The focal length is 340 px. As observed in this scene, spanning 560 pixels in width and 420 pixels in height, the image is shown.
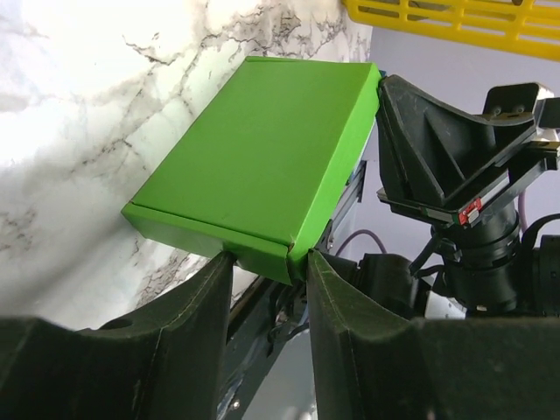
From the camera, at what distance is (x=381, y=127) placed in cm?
20.8

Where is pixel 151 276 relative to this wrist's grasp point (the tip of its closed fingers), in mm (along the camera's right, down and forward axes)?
(-63, 14, 32)

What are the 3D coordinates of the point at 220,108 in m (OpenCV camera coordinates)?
(-0.033, -0.057, 0.185)

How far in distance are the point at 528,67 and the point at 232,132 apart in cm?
53.4

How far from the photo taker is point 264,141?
6.29 inches

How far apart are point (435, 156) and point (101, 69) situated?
18.3 centimetres

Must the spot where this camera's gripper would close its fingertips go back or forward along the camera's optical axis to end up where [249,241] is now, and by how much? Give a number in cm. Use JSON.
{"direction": "back", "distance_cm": 1.9}

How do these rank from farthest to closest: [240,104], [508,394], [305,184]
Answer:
[240,104]
[305,184]
[508,394]

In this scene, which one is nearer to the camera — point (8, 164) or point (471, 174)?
point (8, 164)

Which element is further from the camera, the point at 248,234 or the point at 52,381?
the point at 248,234

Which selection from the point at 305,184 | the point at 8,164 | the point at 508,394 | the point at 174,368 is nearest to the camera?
the point at 508,394

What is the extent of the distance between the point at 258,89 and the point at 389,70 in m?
0.468

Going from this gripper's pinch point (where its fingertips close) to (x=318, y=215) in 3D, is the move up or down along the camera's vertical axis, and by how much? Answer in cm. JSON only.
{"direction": "up", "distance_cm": 1.8}

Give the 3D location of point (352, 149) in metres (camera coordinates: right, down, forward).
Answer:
(0.033, -0.031, 0.164)

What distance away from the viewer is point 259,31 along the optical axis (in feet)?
0.732

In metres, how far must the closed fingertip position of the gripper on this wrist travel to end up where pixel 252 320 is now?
0.203

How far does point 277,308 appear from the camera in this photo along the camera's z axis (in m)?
0.370

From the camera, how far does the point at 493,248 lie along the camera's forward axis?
240 millimetres

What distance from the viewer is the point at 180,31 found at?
16.0 centimetres

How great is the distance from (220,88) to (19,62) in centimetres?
10.8

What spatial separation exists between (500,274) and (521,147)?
0.092 meters

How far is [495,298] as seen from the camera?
0.857 feet

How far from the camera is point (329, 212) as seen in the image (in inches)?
5.96

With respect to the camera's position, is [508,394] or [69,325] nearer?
[508,394]

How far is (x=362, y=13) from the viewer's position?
35.0 cm

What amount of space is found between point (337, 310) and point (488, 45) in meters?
0.355

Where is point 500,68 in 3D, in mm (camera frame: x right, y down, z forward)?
(329, -219, 510)
